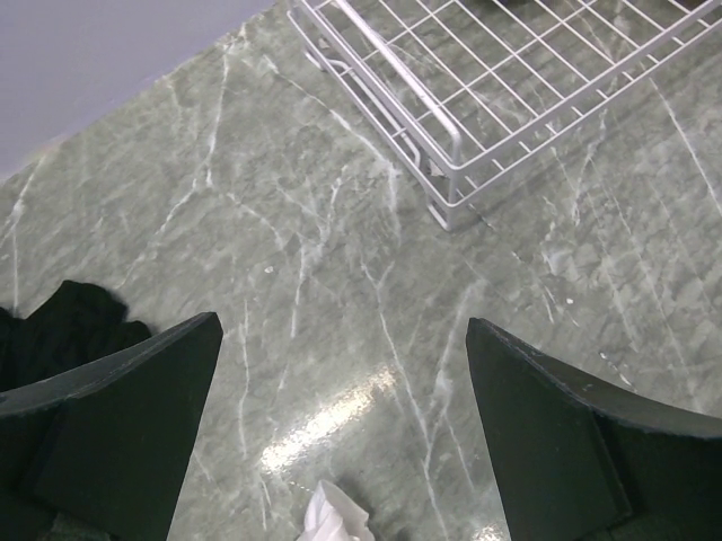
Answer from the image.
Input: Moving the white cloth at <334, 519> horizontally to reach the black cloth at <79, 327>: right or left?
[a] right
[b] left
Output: b
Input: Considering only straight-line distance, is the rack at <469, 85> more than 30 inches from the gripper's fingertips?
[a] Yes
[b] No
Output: b
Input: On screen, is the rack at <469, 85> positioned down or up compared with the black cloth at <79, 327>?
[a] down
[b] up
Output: b
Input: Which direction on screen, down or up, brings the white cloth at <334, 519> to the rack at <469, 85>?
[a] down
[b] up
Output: b
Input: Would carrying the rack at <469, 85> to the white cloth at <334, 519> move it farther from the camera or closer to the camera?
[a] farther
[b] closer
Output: b
